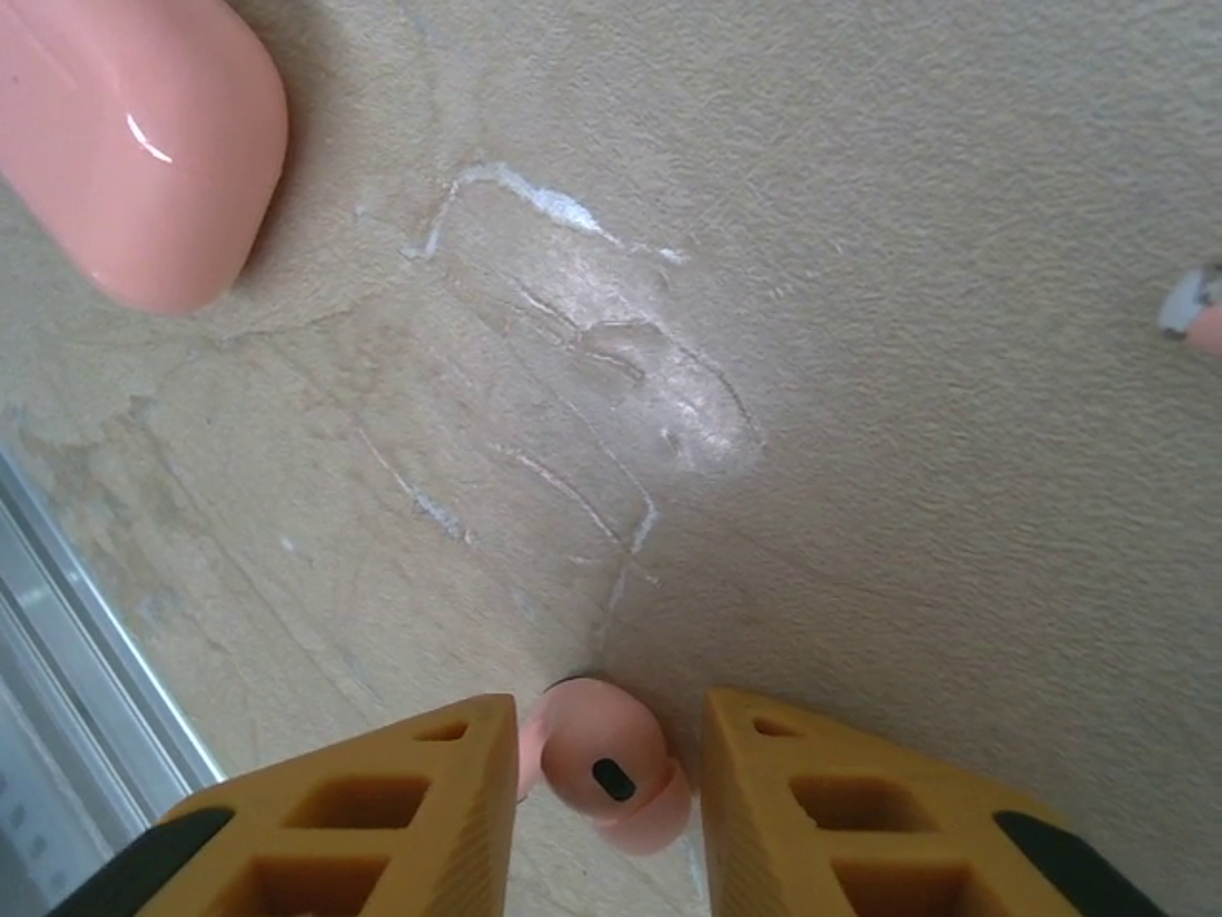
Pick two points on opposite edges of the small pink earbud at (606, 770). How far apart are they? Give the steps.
Actual span ≈ 1.4 cm
Edge pixels: (584, 814), (640, 703)
Apparent span = sqrt((640 - 584)^2 + (814 - 703)^2) = 124 px
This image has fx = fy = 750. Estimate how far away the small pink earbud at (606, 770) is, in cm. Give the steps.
Depth = focal length * actual span / apparent span = 750 * 1.4 / 124 = 8.5 cm
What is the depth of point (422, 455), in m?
0.106
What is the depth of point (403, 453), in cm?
10.8
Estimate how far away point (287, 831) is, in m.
0.061
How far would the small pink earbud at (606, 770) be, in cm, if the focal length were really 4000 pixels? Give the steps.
Depth = focal length * actual span / apparent span = 4000 * 1.4 / 124 = 45.2 cm
